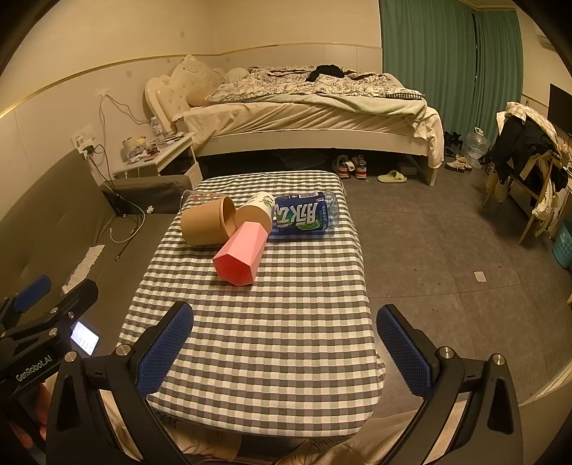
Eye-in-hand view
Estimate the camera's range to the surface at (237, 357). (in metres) 0.255 m.
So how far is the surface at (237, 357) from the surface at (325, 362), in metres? 0.113 m.
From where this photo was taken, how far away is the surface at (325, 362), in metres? 0.242 m.
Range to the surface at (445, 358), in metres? 0.058 m.
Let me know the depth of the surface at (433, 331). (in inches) 27.5 in.
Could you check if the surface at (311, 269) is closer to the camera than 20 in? Yep.
